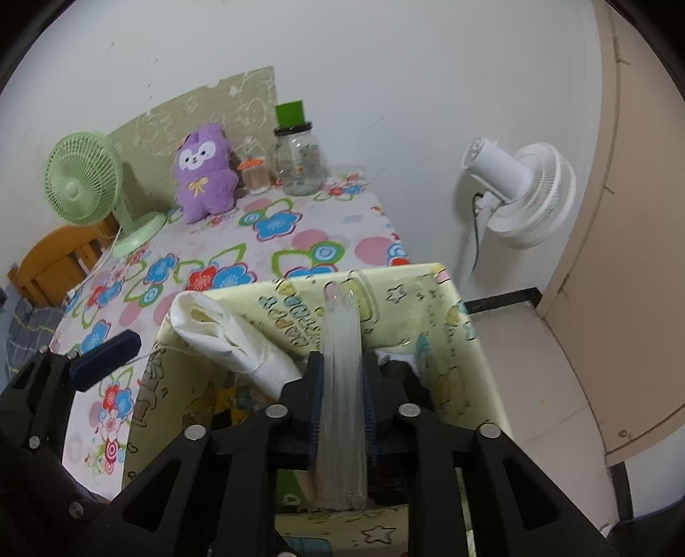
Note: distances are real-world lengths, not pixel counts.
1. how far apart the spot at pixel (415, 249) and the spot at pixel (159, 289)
714 mm.
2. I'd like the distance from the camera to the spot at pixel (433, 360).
169 mm.
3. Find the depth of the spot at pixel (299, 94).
460 mm.
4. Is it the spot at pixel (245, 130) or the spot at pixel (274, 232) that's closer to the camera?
The spot at pixel (274, 232).
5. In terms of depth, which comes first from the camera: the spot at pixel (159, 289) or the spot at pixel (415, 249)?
The spot at pixel (159, 289).
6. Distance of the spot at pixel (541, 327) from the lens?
1019 mm.
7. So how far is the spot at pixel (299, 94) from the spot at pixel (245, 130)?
149 mm.
